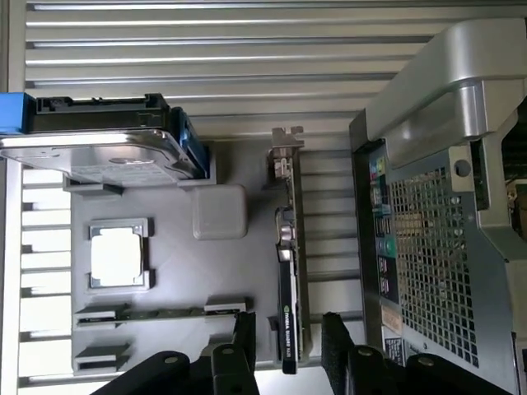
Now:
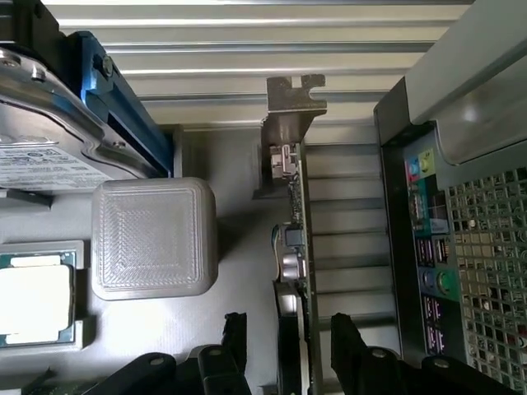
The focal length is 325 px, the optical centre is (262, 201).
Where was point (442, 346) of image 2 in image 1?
[387, 289]
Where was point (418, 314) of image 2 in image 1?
[375, 269]
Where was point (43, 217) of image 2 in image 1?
[117, 202]
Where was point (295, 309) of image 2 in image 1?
[288, 258]
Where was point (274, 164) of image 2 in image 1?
[276, 168]
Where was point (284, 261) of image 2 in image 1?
[282, 229]
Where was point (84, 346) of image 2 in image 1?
[150, 287]
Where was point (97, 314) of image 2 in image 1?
[156, 268]
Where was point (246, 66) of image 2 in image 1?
[257, 92]
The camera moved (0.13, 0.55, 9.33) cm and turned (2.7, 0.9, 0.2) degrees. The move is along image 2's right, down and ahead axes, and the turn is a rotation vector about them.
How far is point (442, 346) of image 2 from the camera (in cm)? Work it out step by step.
Same point in image 1: (387, 289)
Lens distortion: small
Corrected for the turn = (387, 289) rotated by (-2.7, -0.9, -0.2) degrees = (383, 305)
Shift in x = 383 - 442 = -59 px
Pixels from centre = 383 - 262 = 121 px
Depth = (focal length * move right - pixels from centre * move ahead) / shift = (325 * 0.13 - 121 * 9.33) / (-59) = (42.25 - 1128.93) / (-59) = -1086.68 / (-59) = 18.4 cm
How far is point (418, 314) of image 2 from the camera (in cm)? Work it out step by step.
Same point in image 1: (375, 269)
Lens distortion: small
Corrected for the turn = (375, 269) rotated by (-2.7, -0.9, -0.2) degrees = (371, 284)
Shift in x = 371 - 418 = -47 px
Pixels from centre = 371 - 262 = 109 px
Depth = (focal length * move right - pixels from centre * move ahead) / shift = (325 * 0.13 - 109 * 9.33) / (-47) = (42.25 - 1016.97) / (-47) = -974.72 / (-47) = 20.7 cm
